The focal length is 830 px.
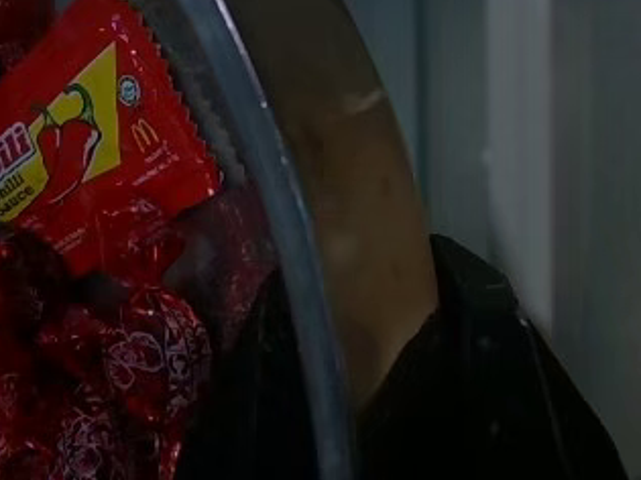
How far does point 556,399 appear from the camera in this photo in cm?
7.2

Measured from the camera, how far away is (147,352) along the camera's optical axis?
13.5cm

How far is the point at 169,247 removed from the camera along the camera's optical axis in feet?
0.43

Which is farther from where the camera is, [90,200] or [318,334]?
[90,200]

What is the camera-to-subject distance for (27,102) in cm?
13.6

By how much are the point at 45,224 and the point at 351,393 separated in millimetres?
89

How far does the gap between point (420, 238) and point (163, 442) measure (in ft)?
0.24

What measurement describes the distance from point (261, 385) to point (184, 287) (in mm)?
63

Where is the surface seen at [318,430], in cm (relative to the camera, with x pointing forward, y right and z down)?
(7.1, 0.0, 1.6)

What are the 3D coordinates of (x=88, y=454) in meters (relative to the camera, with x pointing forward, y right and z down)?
(0.142, -0.039, 0.036)

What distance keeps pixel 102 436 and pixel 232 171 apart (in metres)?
0.05

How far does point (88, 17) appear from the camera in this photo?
0.413 ft

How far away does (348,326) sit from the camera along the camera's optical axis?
0.07 m

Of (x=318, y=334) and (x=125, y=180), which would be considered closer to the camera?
(x=318, y=334)

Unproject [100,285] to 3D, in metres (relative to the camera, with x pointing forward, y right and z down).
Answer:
(0.139, -0.037, 0.007)

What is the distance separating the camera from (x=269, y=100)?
6.5 centimetres

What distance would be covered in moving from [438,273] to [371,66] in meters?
0.02

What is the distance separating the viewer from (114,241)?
136 mm

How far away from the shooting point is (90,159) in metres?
0.13

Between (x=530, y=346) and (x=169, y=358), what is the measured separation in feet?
0.24
